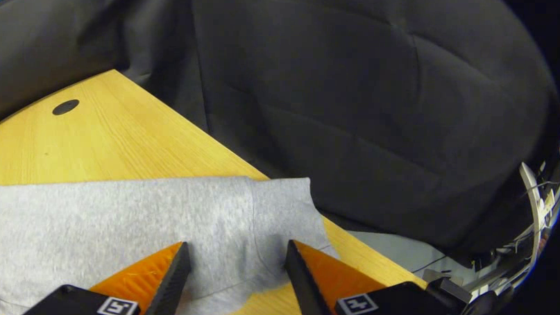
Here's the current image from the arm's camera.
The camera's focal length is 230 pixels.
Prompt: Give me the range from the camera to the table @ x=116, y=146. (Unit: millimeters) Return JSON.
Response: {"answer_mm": 185}

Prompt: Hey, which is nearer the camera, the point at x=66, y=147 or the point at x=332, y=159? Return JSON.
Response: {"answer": "point at x=66, y=147"}

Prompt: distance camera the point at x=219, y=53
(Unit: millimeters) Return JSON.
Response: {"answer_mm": 535}

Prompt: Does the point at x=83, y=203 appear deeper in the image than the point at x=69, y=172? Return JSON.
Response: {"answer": false}

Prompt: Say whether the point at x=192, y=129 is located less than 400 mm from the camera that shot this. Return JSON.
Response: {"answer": true}

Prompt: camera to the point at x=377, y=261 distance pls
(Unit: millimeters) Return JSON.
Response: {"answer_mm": 143}

